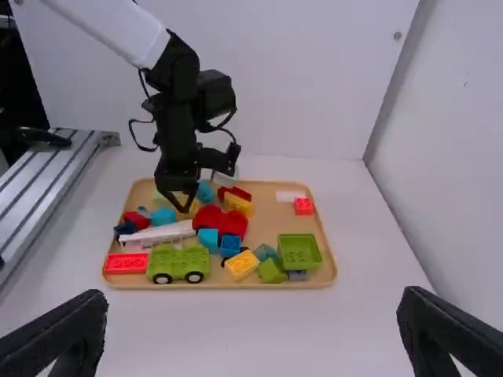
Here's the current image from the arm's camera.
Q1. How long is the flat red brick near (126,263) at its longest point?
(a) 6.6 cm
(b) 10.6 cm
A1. a

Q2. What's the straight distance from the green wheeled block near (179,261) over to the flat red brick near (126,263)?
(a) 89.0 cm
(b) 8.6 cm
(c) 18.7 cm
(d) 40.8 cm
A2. b

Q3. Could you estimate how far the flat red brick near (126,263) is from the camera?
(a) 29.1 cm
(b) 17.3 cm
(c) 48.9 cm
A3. c

